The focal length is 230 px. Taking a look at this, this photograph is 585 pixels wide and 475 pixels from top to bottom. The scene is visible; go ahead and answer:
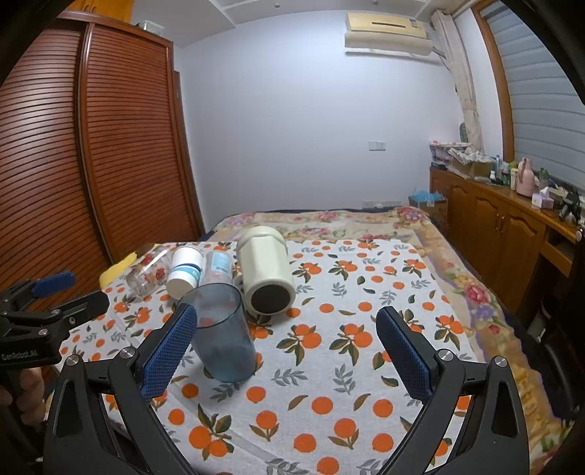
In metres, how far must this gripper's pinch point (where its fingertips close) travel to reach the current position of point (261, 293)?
0.166

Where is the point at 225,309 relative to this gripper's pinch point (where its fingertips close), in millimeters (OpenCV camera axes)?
(-55, 23, 60)

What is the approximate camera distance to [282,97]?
189.4 centimetres

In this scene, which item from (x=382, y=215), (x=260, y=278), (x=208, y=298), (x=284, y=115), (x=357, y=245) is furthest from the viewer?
(x=284, y=115)

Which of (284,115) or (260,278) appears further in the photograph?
(284,115)

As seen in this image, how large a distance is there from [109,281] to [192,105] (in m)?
2.267

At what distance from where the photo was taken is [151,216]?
1047mm

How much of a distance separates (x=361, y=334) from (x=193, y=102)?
8.783 feet

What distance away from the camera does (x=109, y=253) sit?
75.8 cm

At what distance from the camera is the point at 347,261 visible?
0.428 meters

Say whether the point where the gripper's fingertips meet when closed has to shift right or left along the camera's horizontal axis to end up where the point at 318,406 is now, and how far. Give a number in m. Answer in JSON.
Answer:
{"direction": "right", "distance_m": 0.031}

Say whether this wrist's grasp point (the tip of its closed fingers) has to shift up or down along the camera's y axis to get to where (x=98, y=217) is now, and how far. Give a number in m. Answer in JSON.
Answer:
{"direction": "up", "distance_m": 0.141}

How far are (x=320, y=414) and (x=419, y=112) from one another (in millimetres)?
2506

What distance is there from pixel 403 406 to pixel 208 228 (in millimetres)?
2757

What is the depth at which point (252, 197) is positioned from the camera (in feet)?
7.909

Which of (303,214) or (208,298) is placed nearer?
(208,298)

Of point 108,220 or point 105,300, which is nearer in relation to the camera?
point 105,300

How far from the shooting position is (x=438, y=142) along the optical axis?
5.648ft

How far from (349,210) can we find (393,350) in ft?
4.943

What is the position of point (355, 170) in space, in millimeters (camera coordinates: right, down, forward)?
(700, -725, 2109)

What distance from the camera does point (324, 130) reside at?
1.988m

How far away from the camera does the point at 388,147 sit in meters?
1.940

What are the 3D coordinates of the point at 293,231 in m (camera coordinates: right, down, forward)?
(0.039, -0.066, 1.296)

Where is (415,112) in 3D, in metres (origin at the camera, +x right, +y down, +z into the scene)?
(1.306, -1.309, 1.713)

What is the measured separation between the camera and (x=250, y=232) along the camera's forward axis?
0.375m

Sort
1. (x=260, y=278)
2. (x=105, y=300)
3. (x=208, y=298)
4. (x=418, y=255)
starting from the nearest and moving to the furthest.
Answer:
(x=105, y=300) < (x=208, y=298) < (x=260, y=278) < (x=418, y=255)

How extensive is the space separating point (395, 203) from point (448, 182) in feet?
2.208
